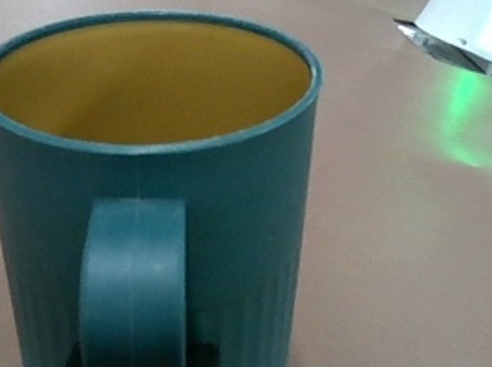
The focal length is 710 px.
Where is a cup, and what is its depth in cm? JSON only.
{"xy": [152, 110], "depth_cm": 20.1}
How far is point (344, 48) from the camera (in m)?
0.70
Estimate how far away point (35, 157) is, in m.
0.14
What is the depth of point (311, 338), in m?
0.25
